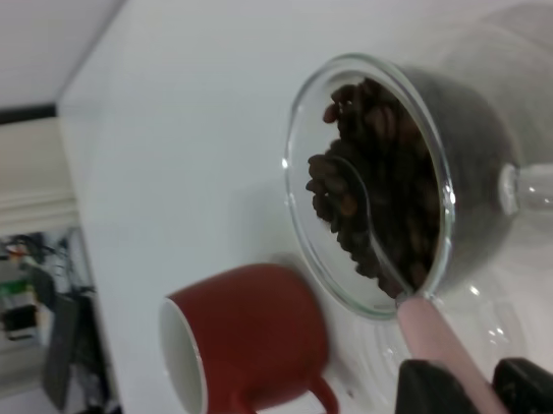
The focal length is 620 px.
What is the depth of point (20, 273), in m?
2.705
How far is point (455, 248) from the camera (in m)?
0.179
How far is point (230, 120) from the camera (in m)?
0.447
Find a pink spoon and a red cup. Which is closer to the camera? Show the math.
Pink spoon: pixel (447, 352), depth ≈ 12.8 cm
Red cup: pixel (247, 352), depth ≈ 35.6 cm
Comparison: 12.8 < 35.6
Closer: pink spoon
